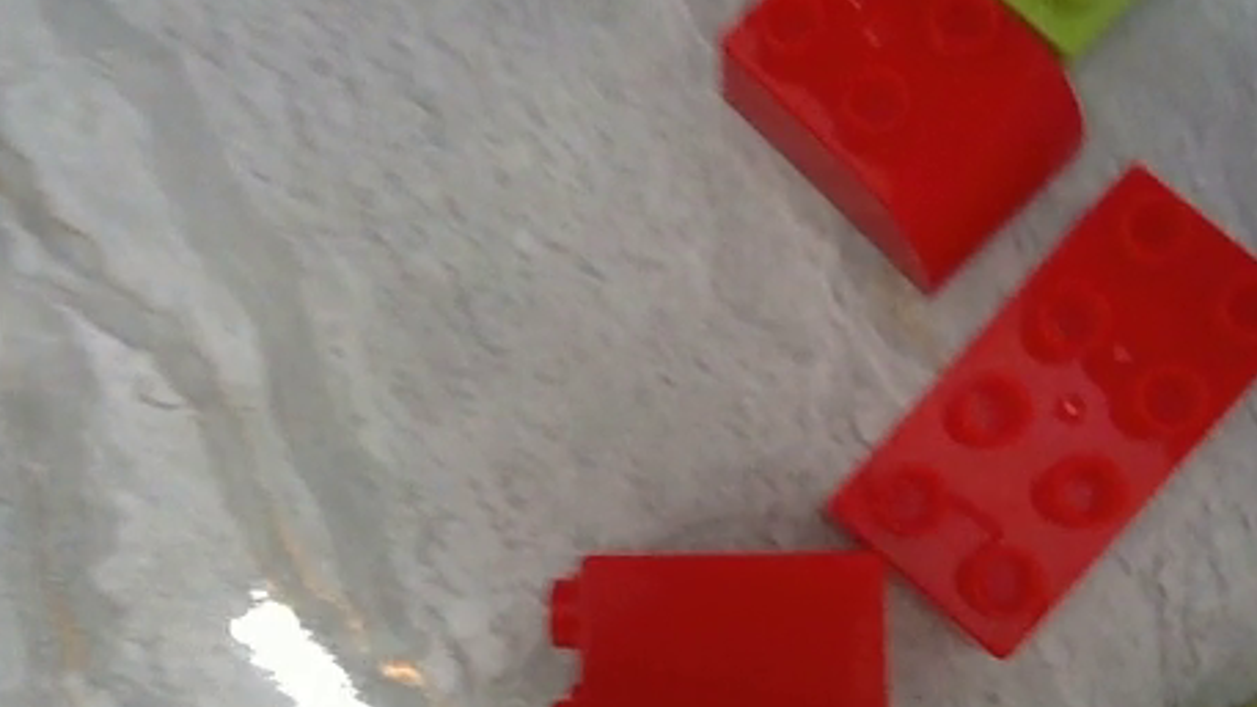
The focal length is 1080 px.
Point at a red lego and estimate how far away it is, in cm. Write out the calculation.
Location: (1153, 317)
Opposite edges: (915, 584), (1223, 236)
Span in pixels = √((1223 − 915)² + (584 − 236)²) = 465 px
Physical span ≈ 6.2 cm
Depth = focal length × physical span / span in pixels = 1080 × 6.2 / 465 = 14.4 cm
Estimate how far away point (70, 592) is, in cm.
17.4
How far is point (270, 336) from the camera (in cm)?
17.4
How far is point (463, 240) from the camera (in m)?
0.173
